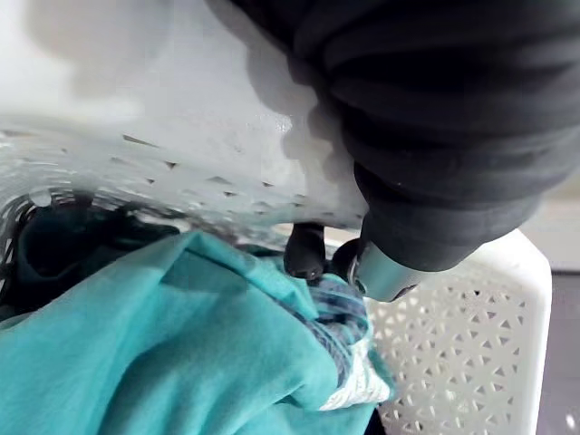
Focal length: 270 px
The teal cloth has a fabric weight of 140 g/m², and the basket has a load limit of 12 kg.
Where along the depth axis is the teal cloth at (164,344), counting from the camera? Say it as you would aloud.
Answer:
ninety-six millimetres
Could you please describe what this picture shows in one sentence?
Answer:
A black robotic gripper reaches into a white perforated plastic basket holding a teal cloth, some patterned and white fabric, and dark items.
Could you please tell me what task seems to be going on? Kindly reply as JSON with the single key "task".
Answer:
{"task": "handling fabric in a laundry basket with a gripper"}
which one is more distant the point at (108,43) or the point at (247,208)
Answer:
the point at (247,208)
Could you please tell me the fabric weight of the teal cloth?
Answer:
140 g/m²
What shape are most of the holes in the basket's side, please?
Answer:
Triangular
How far into the scene is the point at (216,294), counting from the camera? Say it as you would aloud.
Answer:
one hundred eight millimetres
What's the depth to the point at (432,290)? Say it as you would aloud.
Answer:
two hundred two millimetres
